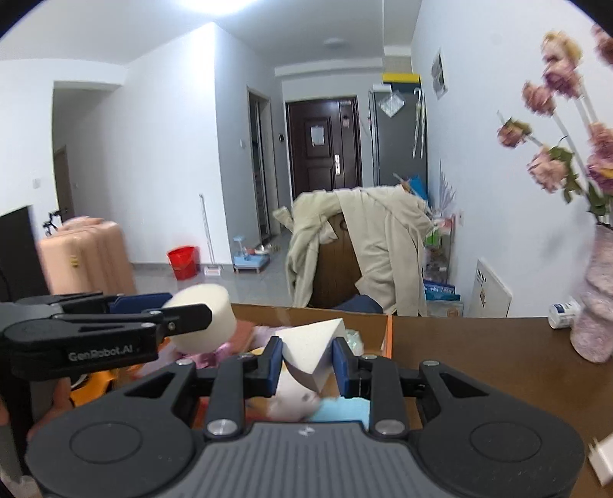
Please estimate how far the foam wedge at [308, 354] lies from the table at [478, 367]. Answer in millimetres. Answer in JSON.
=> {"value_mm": 375}
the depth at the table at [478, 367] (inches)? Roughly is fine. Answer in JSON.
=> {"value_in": 15}
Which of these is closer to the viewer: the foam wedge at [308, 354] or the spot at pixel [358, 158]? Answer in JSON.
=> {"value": "foam wedge at [308, 354]"}
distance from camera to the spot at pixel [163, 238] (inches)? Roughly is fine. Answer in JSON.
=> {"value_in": 115}
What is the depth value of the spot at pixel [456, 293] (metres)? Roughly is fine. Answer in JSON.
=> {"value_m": 1.60}
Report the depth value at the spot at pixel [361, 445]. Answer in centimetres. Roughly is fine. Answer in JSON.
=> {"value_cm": 5}
